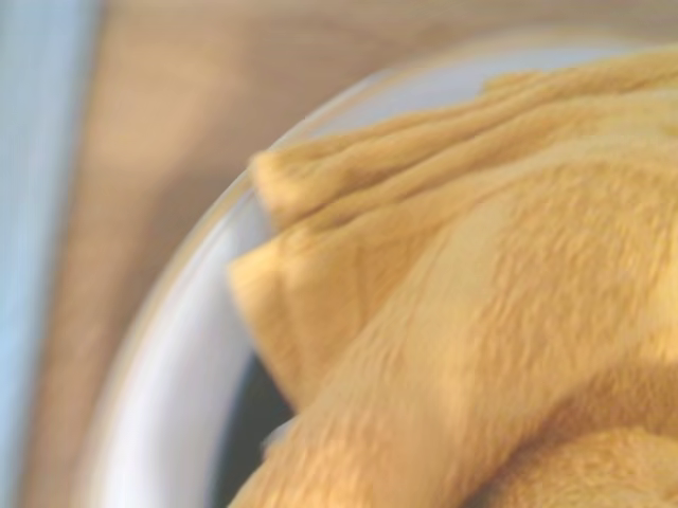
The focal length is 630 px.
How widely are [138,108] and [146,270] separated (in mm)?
48

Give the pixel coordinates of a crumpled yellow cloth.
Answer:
(477, 319)

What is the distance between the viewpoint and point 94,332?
178 mm

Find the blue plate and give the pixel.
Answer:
(249, 424)

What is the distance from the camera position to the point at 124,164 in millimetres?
184

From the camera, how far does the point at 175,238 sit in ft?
0.60

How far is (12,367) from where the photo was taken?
17.2cm

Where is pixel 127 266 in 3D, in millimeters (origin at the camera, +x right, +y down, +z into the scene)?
(-62, 2, 181)

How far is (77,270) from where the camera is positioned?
0.587 ft

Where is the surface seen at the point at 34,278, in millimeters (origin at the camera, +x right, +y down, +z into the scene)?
(-86, 6, 175)

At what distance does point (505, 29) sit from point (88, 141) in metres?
0.13

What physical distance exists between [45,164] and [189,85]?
0.05m

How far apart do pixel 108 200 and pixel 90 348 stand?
0.138ft

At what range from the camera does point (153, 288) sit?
17.9cm

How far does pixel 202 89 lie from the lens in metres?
0.19

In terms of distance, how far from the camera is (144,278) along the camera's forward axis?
0.18 meters
